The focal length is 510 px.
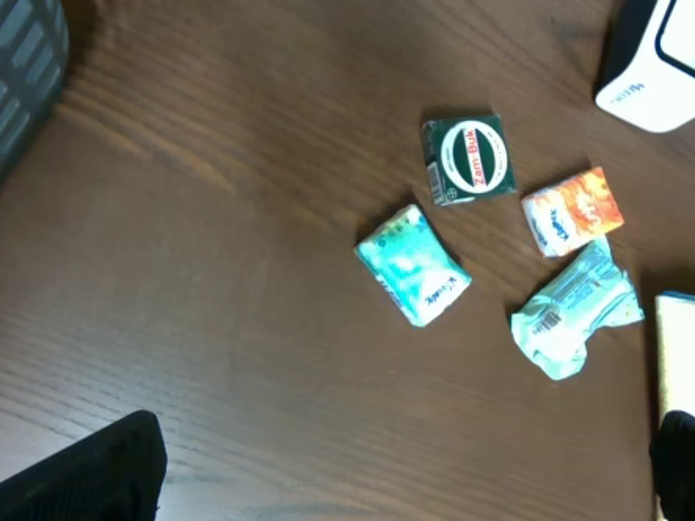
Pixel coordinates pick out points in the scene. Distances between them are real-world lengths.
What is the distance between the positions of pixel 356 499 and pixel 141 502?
304mm

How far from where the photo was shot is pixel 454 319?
15.45 inches

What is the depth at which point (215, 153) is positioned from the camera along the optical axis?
0.361 meters

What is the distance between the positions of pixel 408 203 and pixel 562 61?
0.670ft

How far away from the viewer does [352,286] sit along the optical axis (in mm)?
376

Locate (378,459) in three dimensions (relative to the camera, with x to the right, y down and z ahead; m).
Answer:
(0.024, 0.144, 0.370)

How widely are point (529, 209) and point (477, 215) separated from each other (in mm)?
42

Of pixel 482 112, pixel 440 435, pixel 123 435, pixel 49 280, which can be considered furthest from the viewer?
pixel 482 112

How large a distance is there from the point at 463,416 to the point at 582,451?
11.9 cm

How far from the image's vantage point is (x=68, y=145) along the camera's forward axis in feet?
1.116

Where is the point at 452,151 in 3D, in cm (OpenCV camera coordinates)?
(8.0, -8.2, 37.7)

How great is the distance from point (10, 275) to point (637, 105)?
0.490m

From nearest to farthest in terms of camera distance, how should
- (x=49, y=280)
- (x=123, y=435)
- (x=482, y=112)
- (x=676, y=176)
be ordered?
(x=123, y=435) → (x=49, y=280) → (x=482, y=112) → (x=676, y=176)

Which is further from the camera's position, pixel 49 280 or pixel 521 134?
pixel 521 134

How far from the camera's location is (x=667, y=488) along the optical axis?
0.278ft

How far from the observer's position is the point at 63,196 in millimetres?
337

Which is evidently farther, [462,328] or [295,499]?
[462,328]

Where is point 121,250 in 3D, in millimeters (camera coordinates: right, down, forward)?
(-143, -7, 342)

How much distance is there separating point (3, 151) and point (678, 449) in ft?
1.166

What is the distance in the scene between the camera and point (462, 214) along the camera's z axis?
0.402 meters

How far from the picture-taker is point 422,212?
0.394 m

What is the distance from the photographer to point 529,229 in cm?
41.6

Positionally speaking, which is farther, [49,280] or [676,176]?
[676,176]
